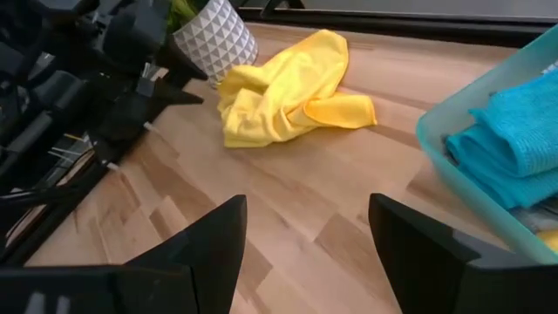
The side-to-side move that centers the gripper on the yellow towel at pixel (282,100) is 1.3 centimeters to the left.
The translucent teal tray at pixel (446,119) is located 17.8 centimeters from the end effector's fingertips.
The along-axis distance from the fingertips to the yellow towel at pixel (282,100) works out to 29.2 centimeters.
